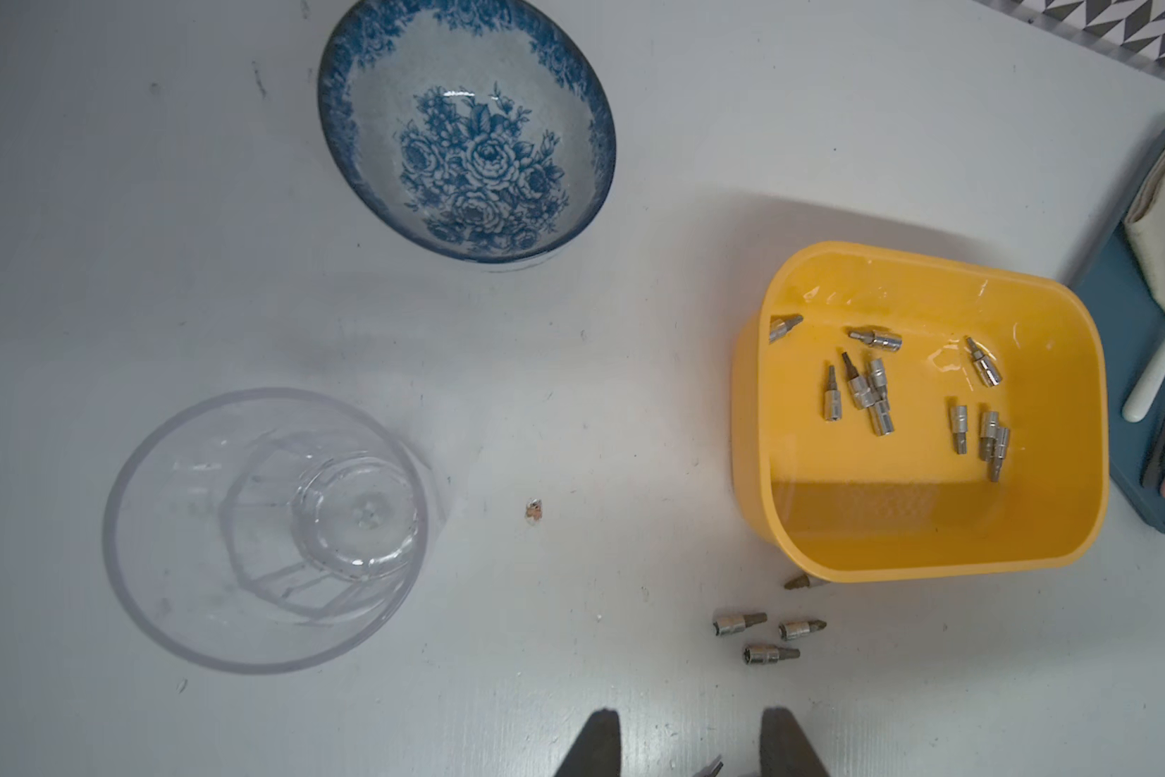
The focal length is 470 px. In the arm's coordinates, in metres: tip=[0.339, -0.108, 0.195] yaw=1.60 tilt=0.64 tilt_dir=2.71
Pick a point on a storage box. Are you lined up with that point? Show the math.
Storage box: at (757, 411)
Going straight down, the gripper lands at: (550, 568)
Offset right in the picture: about 0.092 m
Offset up in the picture: about 0.075 m
Picture right, in the arm's axes = (cos(yaw), sin(yaw)) = (cos(1.60), sin(1.60)) = (-0.029, 1.000)
Picture up, in the arm's axes = (-sin(yaw), cos(yaw)) = (-1.000, -0.029)
Move = offset right * picture right + offset up * picture up = 0.092 * (-0.029, 1.000) + 0.075 * (-1.000, -0.029) = (-0.078, 0.090) m
New position = tip + move = (0.339, -0.108) + (-0.078, 0.090) = (0.261, -0.018) m
Distance to move = sqrt((-0.078)^2 + 0.090^2) = 0.119 m
Lined up (within 0.02 m)? 0.119 >= 0.02, so no
